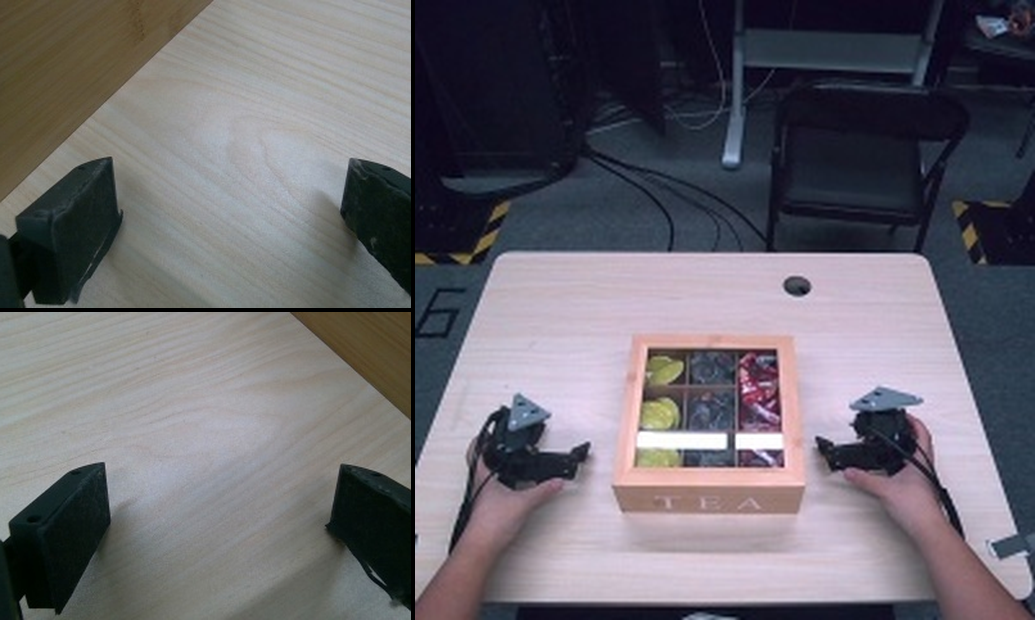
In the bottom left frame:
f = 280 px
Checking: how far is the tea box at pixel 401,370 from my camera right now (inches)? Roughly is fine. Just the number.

5

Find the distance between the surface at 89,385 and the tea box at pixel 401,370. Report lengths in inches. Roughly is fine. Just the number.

5

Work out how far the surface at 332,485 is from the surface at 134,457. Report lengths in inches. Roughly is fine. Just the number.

3

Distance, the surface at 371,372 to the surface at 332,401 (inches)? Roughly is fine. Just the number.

1

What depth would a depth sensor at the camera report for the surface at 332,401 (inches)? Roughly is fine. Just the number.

5

